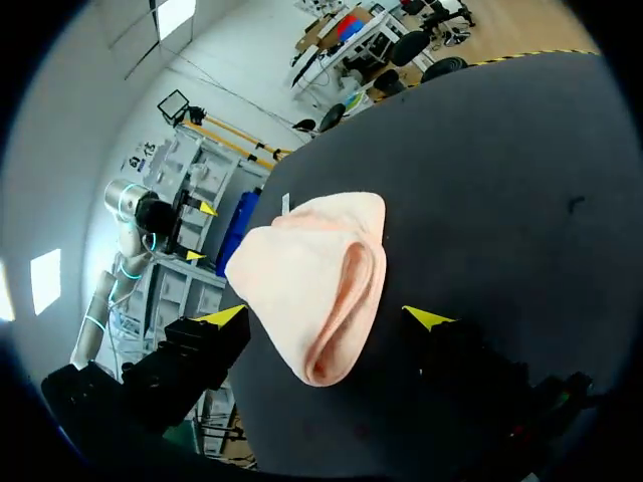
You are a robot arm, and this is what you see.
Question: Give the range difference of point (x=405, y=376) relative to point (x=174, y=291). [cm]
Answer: -149

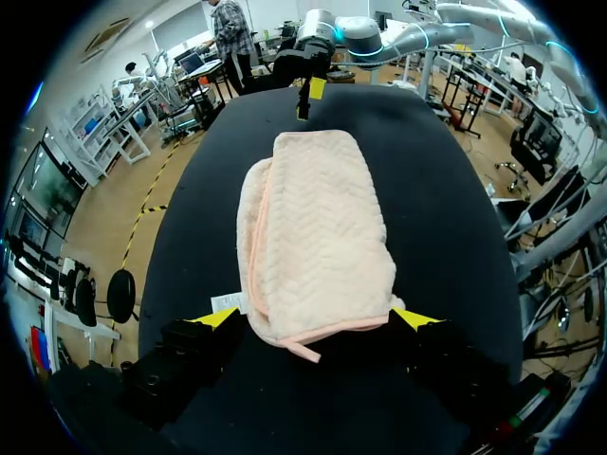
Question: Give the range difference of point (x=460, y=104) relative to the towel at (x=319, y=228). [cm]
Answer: 174

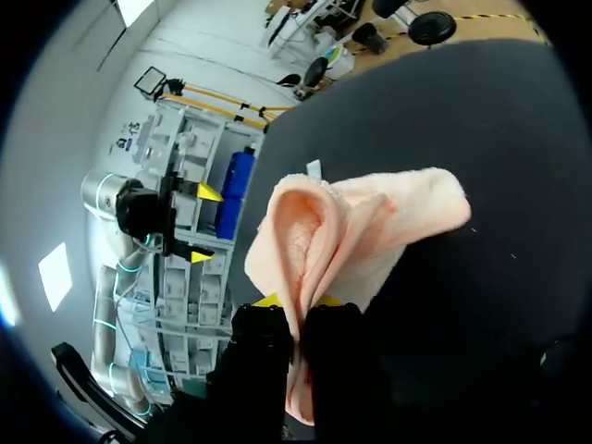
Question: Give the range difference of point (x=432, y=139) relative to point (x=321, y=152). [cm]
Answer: -18

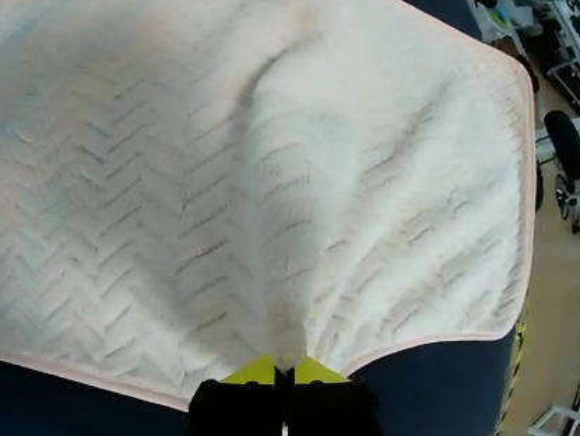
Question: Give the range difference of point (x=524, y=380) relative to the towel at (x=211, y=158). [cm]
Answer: 104

